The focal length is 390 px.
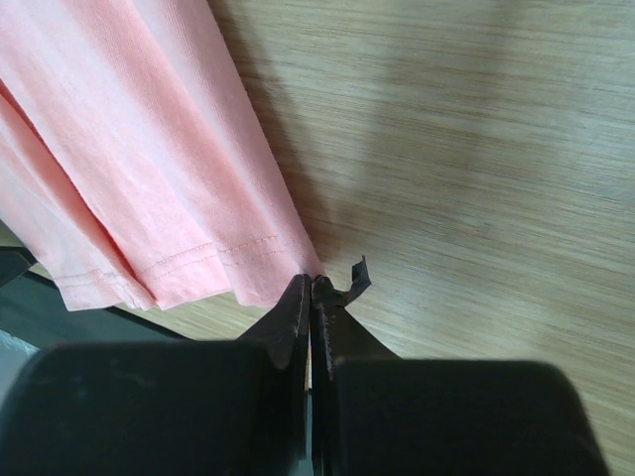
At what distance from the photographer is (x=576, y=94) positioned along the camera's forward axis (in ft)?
0.32

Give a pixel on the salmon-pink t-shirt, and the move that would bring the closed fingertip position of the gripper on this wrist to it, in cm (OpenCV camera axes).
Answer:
(129, 149), offset (-8.5, -5.9, 3.0)

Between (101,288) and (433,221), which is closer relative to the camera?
(433,221)

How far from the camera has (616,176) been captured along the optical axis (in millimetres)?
105

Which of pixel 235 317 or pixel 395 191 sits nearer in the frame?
pixel 395 191

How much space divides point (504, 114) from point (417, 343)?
0.10 metres

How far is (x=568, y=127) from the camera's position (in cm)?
10.3

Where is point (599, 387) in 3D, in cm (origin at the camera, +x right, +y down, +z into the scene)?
(10.5, 5.6, 14.4)

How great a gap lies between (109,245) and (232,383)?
0.23 meters

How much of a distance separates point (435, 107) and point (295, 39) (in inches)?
1.88

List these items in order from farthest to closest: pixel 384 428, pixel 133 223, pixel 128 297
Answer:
pixel 128 297 > pixel 133 223 > pixel 384 428

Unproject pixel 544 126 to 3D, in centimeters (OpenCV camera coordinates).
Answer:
(6.1, -3.0, 10.5)

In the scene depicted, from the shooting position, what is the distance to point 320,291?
125 millimetres

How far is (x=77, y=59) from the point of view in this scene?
162 millimetres

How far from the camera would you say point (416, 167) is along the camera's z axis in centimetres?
12.6

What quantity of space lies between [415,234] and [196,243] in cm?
11.4

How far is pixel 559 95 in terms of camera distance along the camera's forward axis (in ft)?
0.33

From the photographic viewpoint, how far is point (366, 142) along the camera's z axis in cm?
12.8
